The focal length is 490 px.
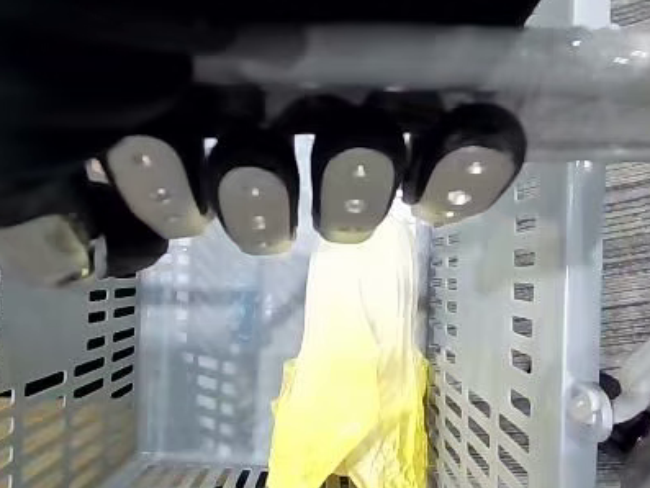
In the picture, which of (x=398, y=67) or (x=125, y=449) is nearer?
(x=398, y=67)

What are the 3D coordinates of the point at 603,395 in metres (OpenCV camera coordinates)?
(0.079, 0.044, 0.152)

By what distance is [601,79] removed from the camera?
0.082m

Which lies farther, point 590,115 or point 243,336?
point 243,336

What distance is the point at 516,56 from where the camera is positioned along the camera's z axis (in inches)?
3.06

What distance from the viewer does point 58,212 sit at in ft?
0.250

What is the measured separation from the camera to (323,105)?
0.081 m

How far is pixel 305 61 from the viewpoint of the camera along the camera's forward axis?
74mm

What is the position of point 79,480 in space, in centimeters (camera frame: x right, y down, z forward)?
(-14.5, 14.1, 27.5)

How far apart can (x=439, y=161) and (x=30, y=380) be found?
244 mm

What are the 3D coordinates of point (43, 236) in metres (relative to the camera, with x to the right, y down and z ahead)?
(-0.048, -0.001, 0.079)

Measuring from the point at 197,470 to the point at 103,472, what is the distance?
0.061m

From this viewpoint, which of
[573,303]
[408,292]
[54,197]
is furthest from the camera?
[408,292]

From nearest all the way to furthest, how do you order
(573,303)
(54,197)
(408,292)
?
(54,197) < (573,303) < (408,292)

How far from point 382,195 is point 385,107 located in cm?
1.5

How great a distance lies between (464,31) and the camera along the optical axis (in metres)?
0.077

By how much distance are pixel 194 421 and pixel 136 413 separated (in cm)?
4.3

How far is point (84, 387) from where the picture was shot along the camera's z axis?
0.283m

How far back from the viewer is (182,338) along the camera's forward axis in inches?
14.11

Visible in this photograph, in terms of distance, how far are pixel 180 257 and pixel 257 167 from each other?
29.7 cm

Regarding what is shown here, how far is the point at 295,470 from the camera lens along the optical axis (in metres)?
0.297

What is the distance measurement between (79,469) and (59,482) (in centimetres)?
1.7

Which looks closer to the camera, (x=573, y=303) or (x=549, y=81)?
(x=549, y=81)
